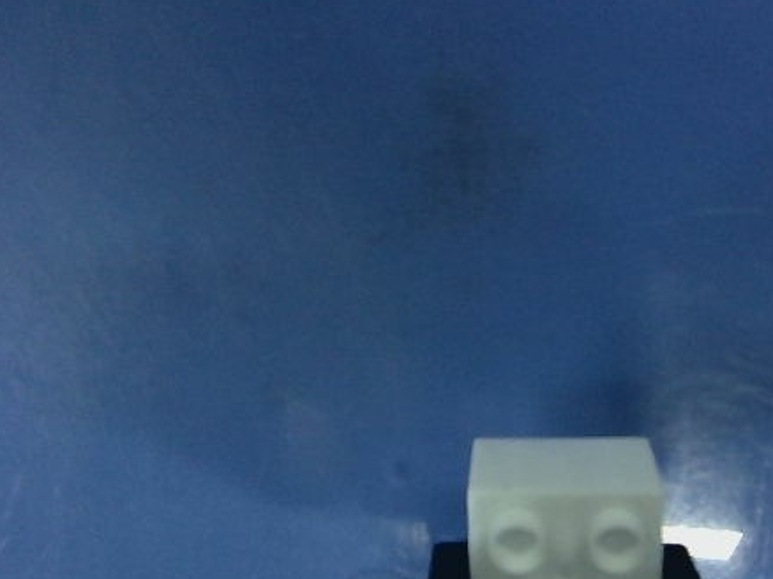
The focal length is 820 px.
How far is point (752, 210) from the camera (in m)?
0.172
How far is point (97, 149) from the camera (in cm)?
16.2
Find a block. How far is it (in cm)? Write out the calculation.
Location: (563, 511)
Endpoints: (470, 548), (660, 548)
Apparent size = 660 - 470 = 190 px
True size ≈ 3.3 cm
Distance from the camera = focal length · true size / apparent size = 820 · 3.3 / 190 = 14.2 cm
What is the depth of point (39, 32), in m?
0.159
